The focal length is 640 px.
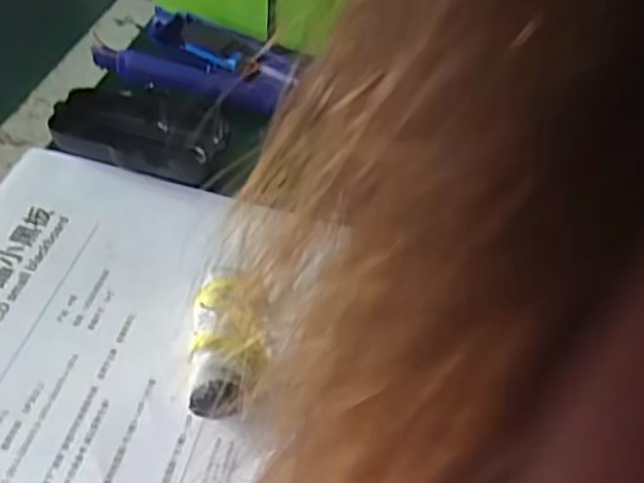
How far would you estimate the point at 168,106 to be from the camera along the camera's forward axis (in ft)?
1.506

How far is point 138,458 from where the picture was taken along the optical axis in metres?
0.301

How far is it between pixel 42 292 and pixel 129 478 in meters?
0.123

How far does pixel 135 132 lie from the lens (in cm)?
44.7

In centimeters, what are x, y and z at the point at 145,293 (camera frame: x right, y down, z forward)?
(-10.1, 3.0, 36.6)

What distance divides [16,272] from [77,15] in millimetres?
573

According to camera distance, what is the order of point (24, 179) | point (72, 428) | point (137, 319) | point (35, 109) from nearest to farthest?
1. point (72, 428)
2. point (137, 319)
3. point (24, 179)
4. point (35, 109)

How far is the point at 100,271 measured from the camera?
1.213ft

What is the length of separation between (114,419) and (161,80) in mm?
264

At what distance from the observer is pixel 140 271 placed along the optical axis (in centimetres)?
37.3

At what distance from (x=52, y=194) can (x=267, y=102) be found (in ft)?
0.527

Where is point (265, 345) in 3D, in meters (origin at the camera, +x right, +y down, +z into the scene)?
(-0.028, 0.052, 0.315)

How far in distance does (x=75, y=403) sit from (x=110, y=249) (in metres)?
0.101

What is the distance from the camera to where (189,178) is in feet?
1.394

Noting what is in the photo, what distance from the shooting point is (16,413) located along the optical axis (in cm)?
30.9

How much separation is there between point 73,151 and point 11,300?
117mm

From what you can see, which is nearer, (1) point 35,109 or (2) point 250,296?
(2) point 250,296

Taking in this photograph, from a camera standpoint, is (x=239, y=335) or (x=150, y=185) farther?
(x=150, y=185)

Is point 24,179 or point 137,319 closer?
point 137,319

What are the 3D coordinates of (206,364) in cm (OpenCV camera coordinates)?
(-5.6, 5.9, 30.6)

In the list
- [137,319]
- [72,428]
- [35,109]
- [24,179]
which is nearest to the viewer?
[72,428]

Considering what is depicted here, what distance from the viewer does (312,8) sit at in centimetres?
54.4

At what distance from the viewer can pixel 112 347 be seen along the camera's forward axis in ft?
1.114
